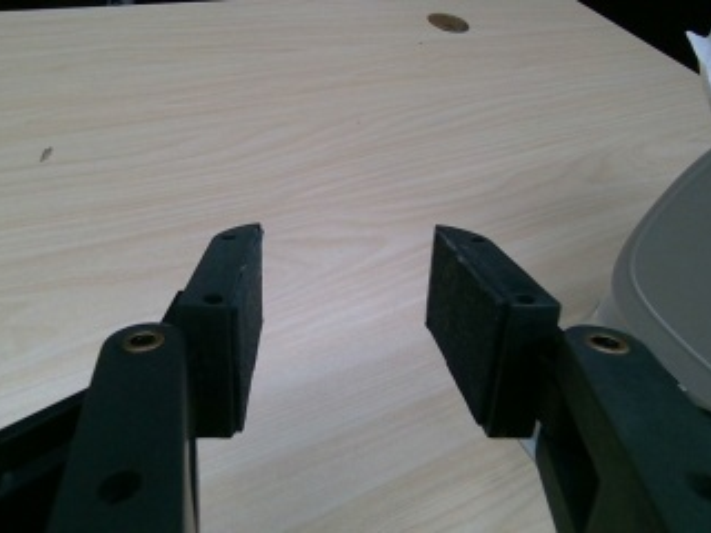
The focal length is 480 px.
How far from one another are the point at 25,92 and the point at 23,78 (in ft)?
0.063

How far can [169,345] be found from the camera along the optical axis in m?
0.071

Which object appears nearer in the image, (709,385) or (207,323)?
(207,323)

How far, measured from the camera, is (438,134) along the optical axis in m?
0.412

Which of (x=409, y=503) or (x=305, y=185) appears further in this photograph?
(x=305, y=185)

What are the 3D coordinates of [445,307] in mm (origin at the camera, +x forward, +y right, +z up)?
(105, 19, -9)

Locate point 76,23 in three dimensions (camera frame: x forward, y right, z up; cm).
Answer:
(41.9, -25.5, 22.3)

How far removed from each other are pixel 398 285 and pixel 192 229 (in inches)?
5.21

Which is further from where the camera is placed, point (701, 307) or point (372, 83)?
point (372, 83)

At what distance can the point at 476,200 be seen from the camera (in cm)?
36.6

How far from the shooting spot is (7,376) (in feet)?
0.699

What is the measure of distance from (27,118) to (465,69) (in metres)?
0.397

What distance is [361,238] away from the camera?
31.7 centimetres

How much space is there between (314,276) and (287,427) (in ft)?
0.309

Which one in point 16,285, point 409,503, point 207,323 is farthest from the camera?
point 16,285

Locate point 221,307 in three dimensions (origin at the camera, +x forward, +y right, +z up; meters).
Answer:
(0.078, -0.022, -0.007)

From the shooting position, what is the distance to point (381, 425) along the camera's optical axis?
0.784ft

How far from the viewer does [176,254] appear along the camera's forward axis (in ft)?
0.913

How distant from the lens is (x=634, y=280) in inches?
7.10

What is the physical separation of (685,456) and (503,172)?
0.363 meters

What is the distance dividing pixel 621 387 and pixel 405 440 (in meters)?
0.184

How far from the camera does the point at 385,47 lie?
0.497 metres

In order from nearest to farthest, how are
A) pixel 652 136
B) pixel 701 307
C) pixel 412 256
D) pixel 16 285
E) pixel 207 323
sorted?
pixel 207 323 → pixel 701 307 → pixel 16 285 → pixel 412 256 → pixel 652 136
